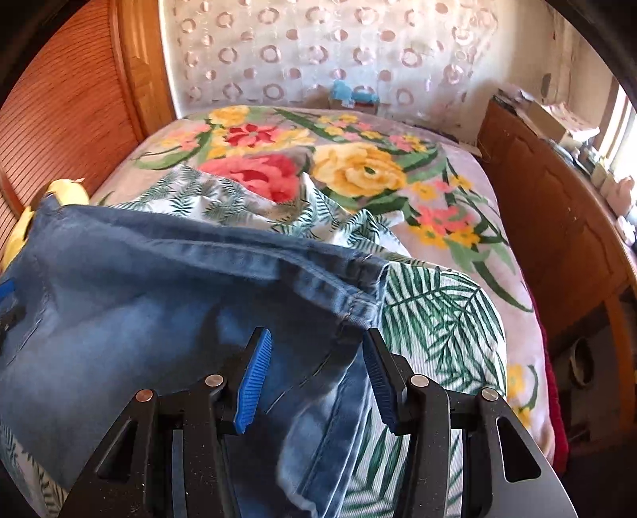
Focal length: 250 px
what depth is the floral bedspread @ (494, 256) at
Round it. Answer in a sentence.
The floral bedspread @ (494, 256) appears at a camera distance of 0.51 m.
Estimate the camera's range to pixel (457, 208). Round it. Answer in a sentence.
The depth of pixel (457, 208) is 0.60 m.
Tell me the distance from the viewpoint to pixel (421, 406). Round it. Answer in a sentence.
Looking through the camera, pixel (421, 406) is about 0.06 m away.
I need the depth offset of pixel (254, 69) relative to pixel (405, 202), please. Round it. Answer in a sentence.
The front-to-back separation from pixel (405, 202) back to pixel (254, 69) is 0.62 m.
